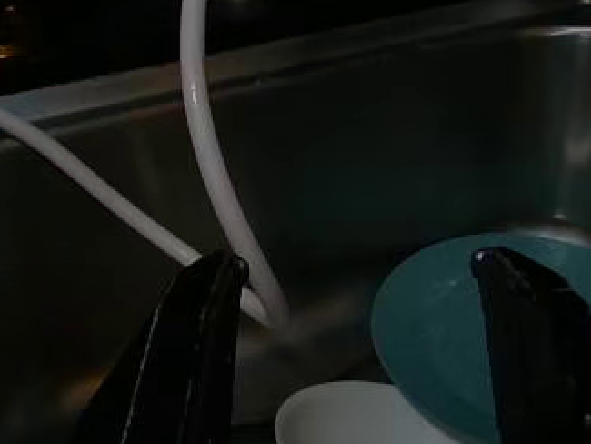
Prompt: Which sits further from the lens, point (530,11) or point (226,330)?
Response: Point (530,11)

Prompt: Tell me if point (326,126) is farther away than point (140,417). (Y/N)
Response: Y

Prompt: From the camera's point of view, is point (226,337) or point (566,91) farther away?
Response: Point (566,91)

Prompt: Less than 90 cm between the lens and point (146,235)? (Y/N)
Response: Y

